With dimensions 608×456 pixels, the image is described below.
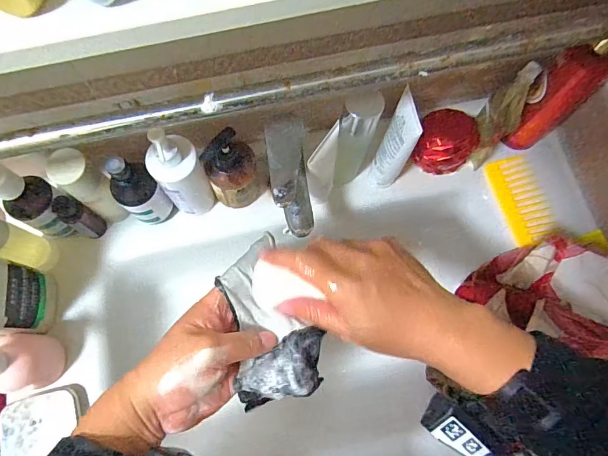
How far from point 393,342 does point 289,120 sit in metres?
0.264

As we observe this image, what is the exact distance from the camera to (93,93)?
401 mm

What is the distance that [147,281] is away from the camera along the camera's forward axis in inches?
22.65

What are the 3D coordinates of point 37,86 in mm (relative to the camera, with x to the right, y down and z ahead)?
(-267, -142, 379)

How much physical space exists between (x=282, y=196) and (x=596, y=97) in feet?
1.459

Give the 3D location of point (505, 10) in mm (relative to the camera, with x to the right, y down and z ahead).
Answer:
(208, -227, 433)

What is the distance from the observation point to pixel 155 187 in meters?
0.464

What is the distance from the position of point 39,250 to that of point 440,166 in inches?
21.58

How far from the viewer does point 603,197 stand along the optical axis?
0.557 metres

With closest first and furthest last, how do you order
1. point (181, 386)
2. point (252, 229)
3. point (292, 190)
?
point (181, 386)
point (292, 190)
point (252, 229)

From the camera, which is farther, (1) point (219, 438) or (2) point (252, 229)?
(2) point (252, 229)

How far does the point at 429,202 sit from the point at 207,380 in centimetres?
46.1

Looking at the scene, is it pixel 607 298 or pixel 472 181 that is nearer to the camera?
pixel 607 298

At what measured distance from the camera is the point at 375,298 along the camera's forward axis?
288mm

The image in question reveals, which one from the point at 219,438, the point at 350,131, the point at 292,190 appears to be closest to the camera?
the point at 292,190

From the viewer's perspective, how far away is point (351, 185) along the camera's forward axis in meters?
0.577

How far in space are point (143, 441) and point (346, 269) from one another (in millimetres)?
192

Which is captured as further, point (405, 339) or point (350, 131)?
point (350, 131)

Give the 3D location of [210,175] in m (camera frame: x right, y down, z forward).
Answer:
(-0.118, -0.065, 0.487)

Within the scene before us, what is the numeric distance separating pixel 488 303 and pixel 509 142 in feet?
0.789

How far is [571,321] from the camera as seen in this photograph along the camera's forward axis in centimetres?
45.5

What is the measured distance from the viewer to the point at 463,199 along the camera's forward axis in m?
0.605

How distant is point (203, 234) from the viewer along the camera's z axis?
621 mm
